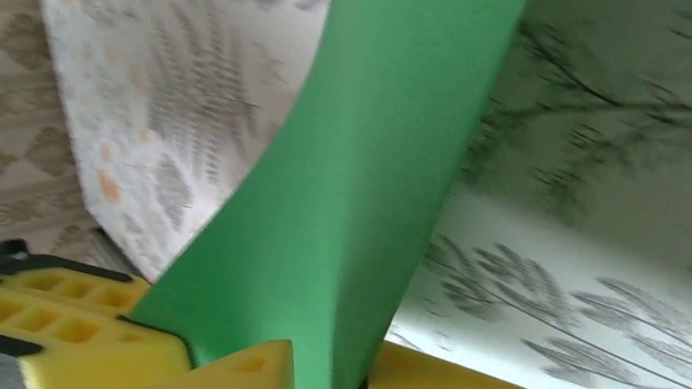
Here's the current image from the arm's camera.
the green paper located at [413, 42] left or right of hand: Right
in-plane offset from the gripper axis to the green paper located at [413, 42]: Right 18 mm, then up 56 mm
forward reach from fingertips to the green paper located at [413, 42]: 25 mm
